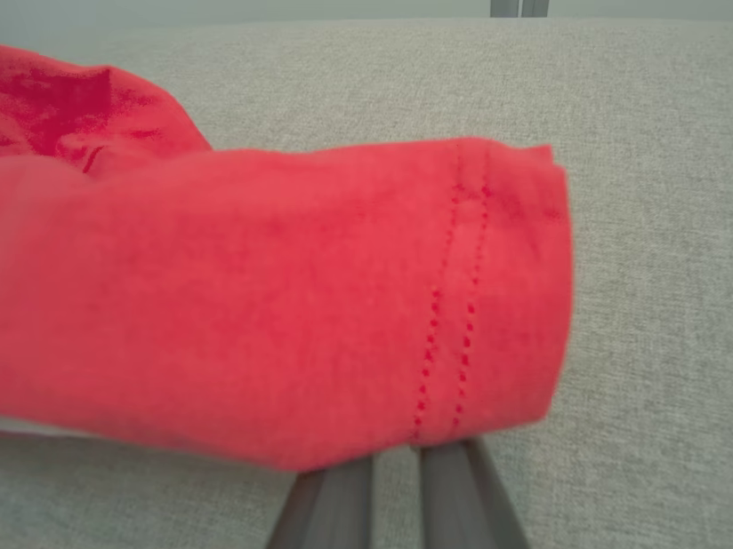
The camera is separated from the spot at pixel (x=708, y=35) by 26.2 centimetres.
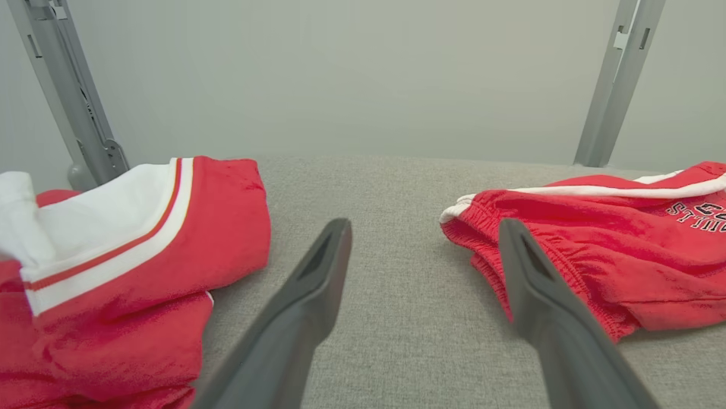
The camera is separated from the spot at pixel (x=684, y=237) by 23.6 centimetres.
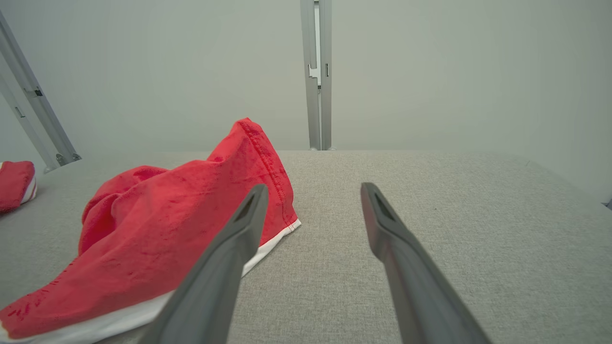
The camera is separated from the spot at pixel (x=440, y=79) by 66.7 centimetres.
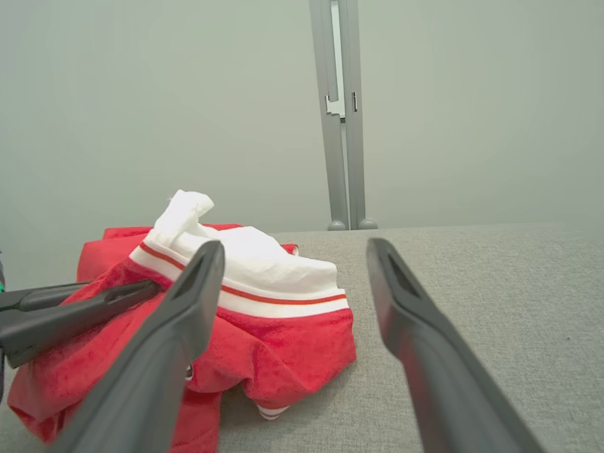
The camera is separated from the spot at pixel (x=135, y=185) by 82.8 centimetres.
